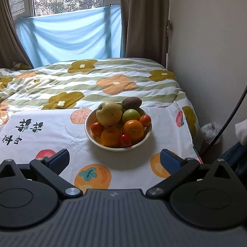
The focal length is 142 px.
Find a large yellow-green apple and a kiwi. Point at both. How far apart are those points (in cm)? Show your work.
Large yellow-green apple: pixel (109, 113), depth ≈ 37.8 cm
Kiwi: pixel (132, 102), depth ≈ 45.1 cm
Difference in the image plane ≈ 8.0 cm
Depth difference = 45.1 − 37.8 = 7.3 cm
Total distance = √(difference in the image plane² + depth difference²) = √(8.0² + 7.3²) = 10.8 cm
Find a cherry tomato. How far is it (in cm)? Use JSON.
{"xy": [125, 140], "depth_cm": 36.2}
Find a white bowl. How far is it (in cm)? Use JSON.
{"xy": [91, 121], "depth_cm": 45.4}
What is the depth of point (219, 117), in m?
0.744
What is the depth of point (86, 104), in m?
0.840
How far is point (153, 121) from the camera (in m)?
0.476
